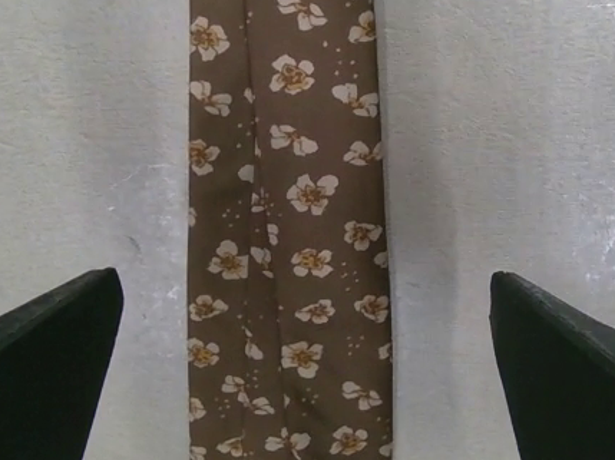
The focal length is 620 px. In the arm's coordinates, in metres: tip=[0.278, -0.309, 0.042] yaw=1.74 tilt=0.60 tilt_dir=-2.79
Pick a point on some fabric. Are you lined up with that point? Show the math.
Fabric: pixel (288, 336)
Where the gripper would land if lowered straight down: (318, 244)
Gap right in the picture ≈ -0.009 m
Gap up in the picture ≈ -0.029 m
Picture right, in the arm's axes = (cos(yaw), sin(yaw)) = (cos(1.74), sin(1.74)) = (-0.168, 0.986)
Picture up, in the arm's axes = (-sin(yaw), cos(yaw)) = (-0.986, -0.168)
Move = gap right × picture right + gap up × picture up = -0.009 × (-0.168, 0.986) + (-0.029) × (-0.986, -0.168) = (0.030, -0.004) m
Goal = tip + move = (0.278, -0.309) + (0.030, -0.004) = (0.308, -0.313) m
Length of the move = √(0.030² + (-0.004)²) = 0.030 m
Lined up (within 0.02 m)? 0.030 ≥ 0.02, so no
